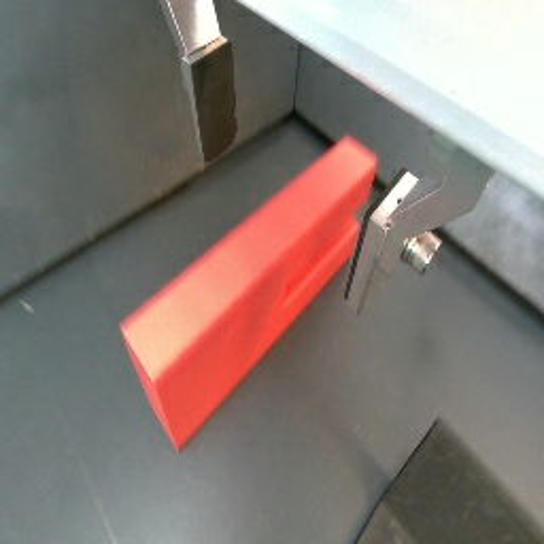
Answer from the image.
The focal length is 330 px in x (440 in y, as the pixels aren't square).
depth of the spot at (x=256, y=304) (cm) = 15.8
the spot at (x=491, y=457) or the spot at (x=226, y=81) in front = spot at (x=226, y=81)
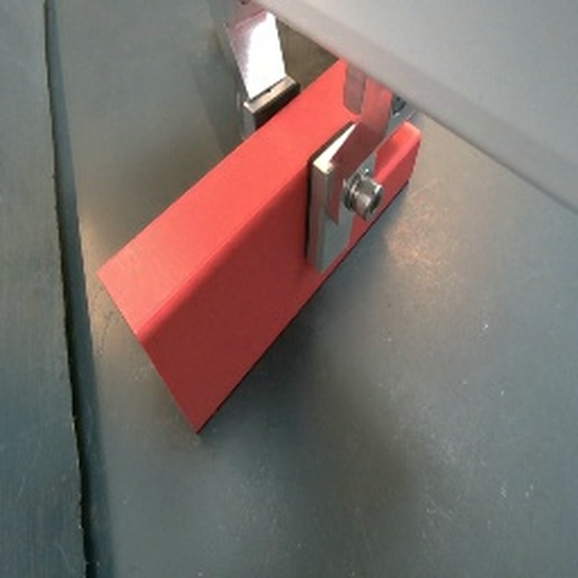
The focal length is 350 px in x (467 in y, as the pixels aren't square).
depth of the spot at (x=373, y=231) (cm) = 18.2
the spot at (x=174, y=177) or the spot at (x=522, y=351) in front = spot at (x=522, y=351)
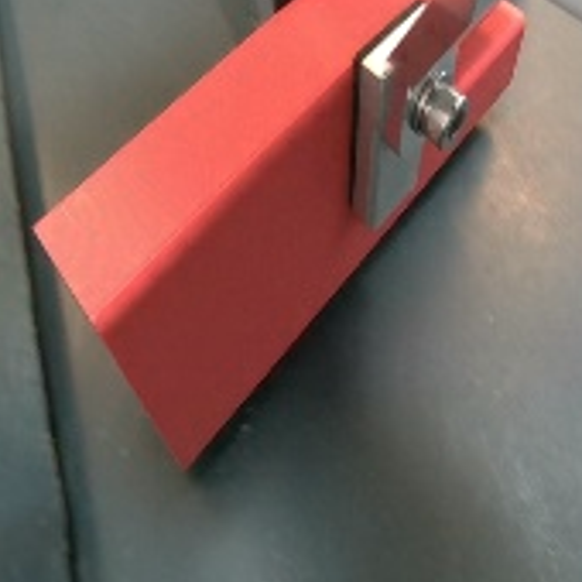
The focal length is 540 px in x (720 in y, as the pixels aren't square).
depth of the spot at (x=306, y=18) (cm) = 13.2
the spot at (x=32, y=63) or the spot at (x=429, y=261) in front = spot at (x=429, y=261)
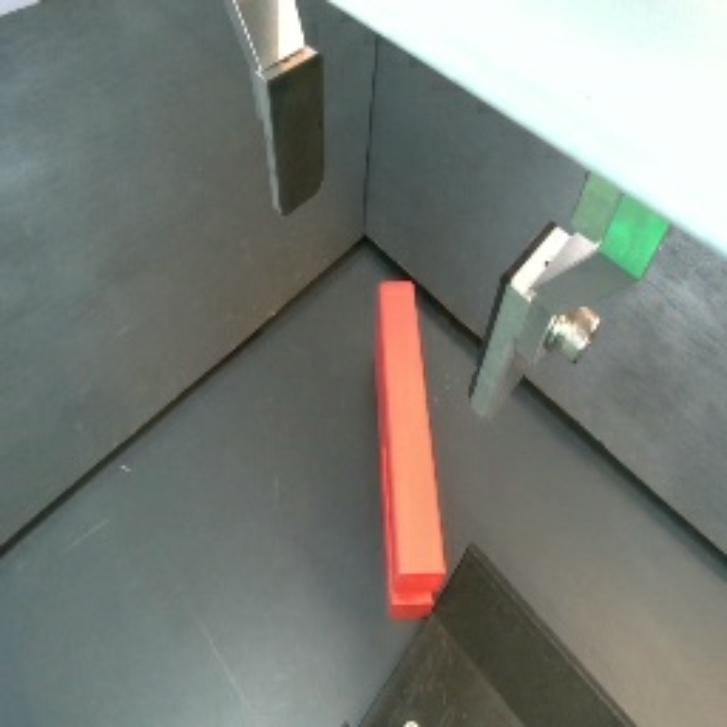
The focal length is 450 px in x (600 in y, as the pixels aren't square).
depth of the spot at (x=359, y=208) (cm) = 40.6
the spot at (x=393, y=566) or the spot at (x=631, y=509) in front = spot at (x=393, y=566)
